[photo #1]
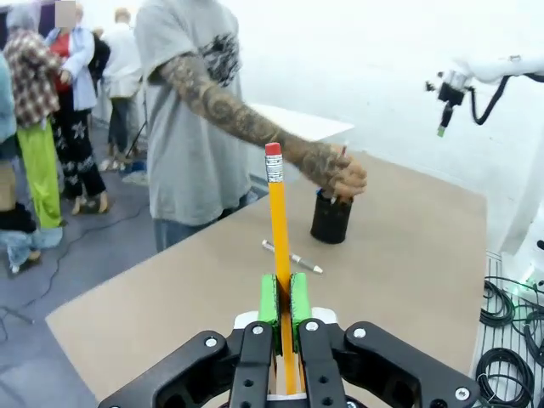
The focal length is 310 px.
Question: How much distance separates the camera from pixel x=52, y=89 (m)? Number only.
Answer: 1.47

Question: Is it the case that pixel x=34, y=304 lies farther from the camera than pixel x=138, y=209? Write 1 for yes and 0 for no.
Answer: 0

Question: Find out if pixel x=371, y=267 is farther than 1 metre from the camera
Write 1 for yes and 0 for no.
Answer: 0

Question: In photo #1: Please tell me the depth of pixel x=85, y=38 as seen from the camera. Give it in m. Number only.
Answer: 1.48

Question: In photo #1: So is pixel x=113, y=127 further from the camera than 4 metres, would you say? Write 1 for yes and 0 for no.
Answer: 0

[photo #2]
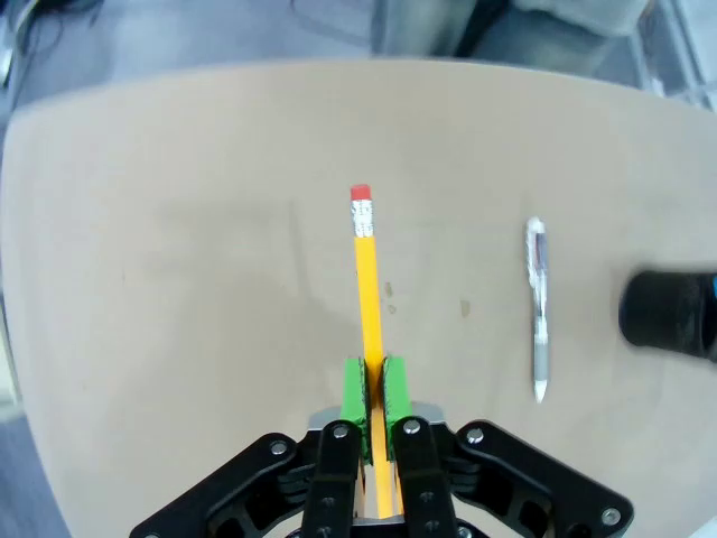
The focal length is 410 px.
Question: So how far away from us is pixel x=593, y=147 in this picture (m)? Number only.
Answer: 0.30

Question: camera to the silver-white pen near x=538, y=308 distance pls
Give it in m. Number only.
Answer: 0.29

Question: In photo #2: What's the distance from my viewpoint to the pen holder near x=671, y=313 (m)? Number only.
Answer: 0.24

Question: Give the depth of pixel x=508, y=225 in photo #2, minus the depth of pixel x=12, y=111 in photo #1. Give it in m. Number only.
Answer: -1.02

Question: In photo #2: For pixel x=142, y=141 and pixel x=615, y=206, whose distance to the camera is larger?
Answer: pixel x=615, y=206

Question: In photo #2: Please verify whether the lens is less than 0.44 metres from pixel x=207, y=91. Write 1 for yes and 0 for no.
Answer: 1

